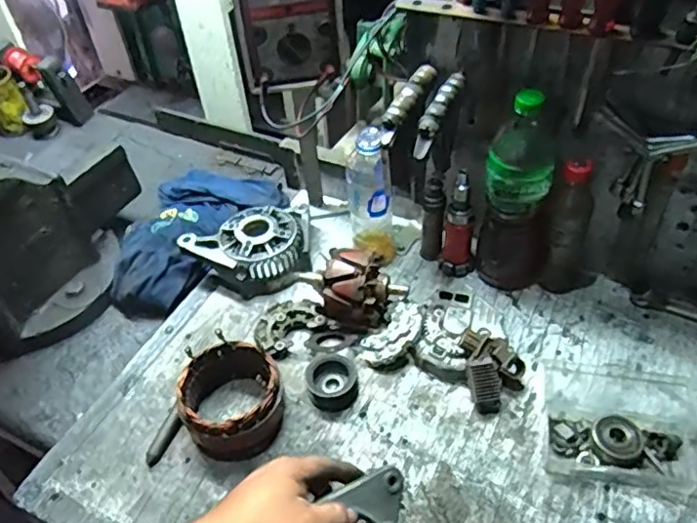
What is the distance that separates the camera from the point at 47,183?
0.803 meters

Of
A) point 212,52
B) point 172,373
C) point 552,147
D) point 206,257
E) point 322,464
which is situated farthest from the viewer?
point 212,52

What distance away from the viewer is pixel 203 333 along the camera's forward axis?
80.3 cm

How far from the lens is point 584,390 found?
2.282 feet

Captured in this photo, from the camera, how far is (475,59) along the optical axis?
26.23 inches

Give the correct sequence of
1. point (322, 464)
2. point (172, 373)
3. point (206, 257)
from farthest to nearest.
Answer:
point (206, 257) → point (172, 373) → point (322, 464)

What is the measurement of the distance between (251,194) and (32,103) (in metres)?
0.532

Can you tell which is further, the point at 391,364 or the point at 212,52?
the point at 212,52

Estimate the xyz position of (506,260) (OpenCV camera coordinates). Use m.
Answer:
(0.204, -0.002, 0.782)

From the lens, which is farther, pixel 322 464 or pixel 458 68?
pixel 458 68

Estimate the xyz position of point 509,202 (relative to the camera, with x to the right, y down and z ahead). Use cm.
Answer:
(19.0, -7.0, 71.4)

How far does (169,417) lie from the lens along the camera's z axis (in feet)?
2.302

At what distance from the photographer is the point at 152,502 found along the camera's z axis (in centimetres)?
64.7

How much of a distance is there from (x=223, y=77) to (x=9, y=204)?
0.570m

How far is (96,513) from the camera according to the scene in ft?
2.113

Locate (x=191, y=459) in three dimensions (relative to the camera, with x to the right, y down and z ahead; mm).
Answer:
(-176, 222, 678)

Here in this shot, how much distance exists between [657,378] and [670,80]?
333 mm

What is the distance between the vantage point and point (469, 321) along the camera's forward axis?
736 mm

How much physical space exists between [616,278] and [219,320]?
534 mm

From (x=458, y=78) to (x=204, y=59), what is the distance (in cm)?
67.4

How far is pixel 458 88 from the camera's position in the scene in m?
0.680

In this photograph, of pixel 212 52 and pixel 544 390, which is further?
pixel 212 52

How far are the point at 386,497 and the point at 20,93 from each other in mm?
1062
